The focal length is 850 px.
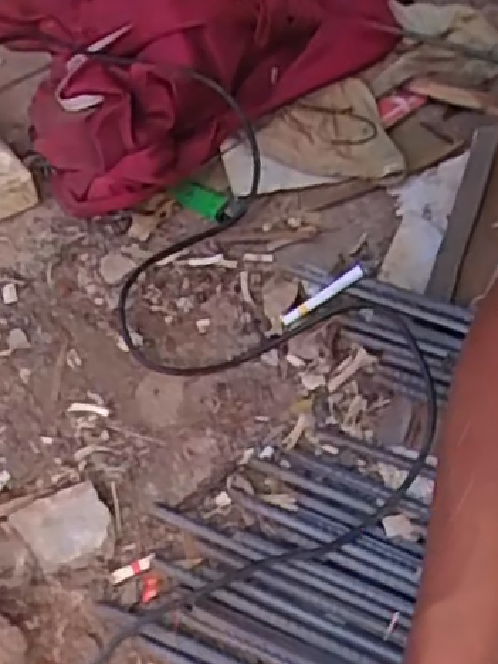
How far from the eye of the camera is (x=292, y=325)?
0.718 meters

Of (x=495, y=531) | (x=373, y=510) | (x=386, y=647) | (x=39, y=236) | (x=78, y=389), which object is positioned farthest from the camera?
(x=39, y=236)

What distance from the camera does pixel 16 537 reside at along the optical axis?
637mm

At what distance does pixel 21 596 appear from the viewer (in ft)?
2.019

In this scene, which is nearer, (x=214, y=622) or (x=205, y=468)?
(x=214, y=622)

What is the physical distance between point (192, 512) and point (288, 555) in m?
0.089

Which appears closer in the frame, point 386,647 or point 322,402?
point 386,647

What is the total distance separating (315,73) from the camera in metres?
0.832

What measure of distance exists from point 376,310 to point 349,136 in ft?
0.674

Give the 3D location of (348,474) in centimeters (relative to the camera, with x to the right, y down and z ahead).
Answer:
(7.6, 10.9, 65.0)

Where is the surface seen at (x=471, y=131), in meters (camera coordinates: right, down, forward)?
(0.215, -0.194, 0.835)

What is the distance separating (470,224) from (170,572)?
1.317 feet

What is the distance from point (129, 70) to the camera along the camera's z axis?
2.656ft

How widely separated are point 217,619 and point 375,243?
0.369 metres

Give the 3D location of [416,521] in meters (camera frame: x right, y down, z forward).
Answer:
(0.122, 0.139, 0.623)

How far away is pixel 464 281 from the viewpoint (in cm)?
73.3

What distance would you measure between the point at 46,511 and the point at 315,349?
9.92 inches

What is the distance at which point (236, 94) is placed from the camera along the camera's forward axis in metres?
0.837

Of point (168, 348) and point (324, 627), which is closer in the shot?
point (324, 627)

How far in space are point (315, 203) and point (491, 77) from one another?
0.781ft

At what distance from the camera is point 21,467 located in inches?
26.36

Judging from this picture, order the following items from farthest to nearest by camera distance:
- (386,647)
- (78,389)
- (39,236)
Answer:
(39,236) > (78,389) > (386,647)

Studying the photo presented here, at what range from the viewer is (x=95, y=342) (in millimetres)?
735
